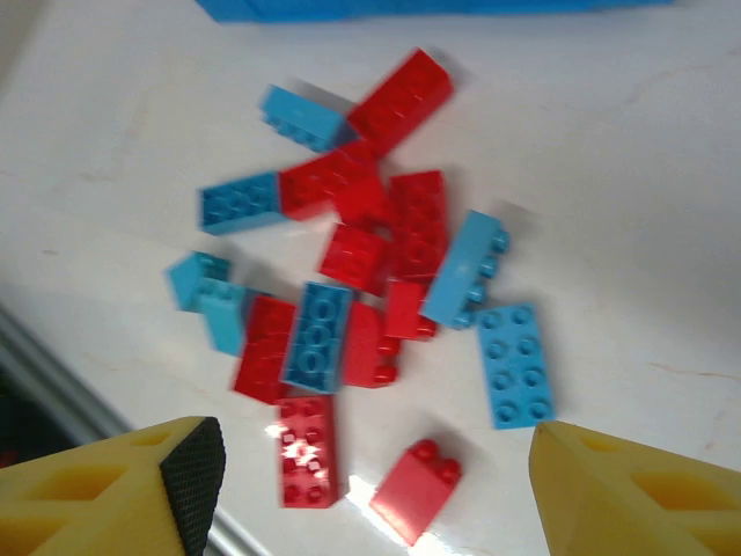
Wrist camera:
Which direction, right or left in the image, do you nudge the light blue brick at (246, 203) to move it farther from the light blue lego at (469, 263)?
left

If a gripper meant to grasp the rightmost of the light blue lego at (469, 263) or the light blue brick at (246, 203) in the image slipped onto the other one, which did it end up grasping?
the light blue brick

